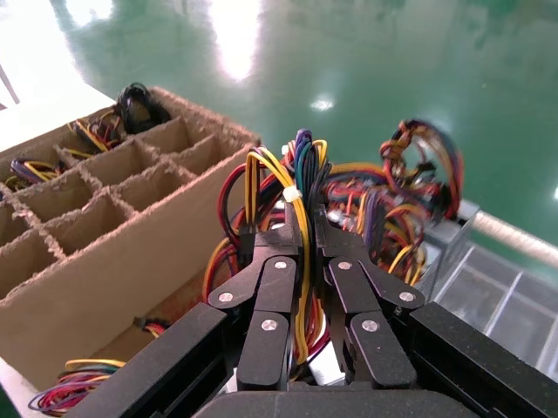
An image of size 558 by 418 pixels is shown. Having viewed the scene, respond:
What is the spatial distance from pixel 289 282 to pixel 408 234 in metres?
0.296

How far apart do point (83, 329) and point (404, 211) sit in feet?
1.267

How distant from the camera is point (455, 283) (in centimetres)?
57.5

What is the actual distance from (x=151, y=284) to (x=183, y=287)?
0.060 m

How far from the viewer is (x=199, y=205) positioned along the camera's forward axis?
1.634 feet

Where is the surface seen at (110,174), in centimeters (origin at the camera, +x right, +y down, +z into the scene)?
(-26.1, -5.3, 58.7)

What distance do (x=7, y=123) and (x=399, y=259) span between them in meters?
1.168

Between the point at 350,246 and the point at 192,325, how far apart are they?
6.0 centimetres

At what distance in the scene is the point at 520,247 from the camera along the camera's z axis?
555 millimetres

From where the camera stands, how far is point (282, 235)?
0.453 ft

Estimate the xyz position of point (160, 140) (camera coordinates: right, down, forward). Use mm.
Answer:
(-192, -111, 619)

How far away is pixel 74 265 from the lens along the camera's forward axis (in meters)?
0.403

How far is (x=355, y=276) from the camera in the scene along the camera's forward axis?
0.360 feet

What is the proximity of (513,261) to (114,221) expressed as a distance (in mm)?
594

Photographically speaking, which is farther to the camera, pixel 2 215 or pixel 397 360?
pixel 2 215

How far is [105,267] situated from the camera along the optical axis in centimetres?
43.1

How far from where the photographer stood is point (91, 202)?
49.2cm

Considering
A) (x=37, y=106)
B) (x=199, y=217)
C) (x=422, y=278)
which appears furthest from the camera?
(x=37, y=106)

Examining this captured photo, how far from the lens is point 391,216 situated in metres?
0.383

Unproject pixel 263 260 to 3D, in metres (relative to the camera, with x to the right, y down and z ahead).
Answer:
(-0.005, 0.017, 0.121)

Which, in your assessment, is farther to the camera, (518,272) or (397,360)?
(518,272)

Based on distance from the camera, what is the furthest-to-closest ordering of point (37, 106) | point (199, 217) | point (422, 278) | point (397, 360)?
point (37, 106), point (199, 217), point (422, 278), point (397, 360)

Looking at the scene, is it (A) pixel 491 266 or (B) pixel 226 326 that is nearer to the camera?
(B) pixel 226 326
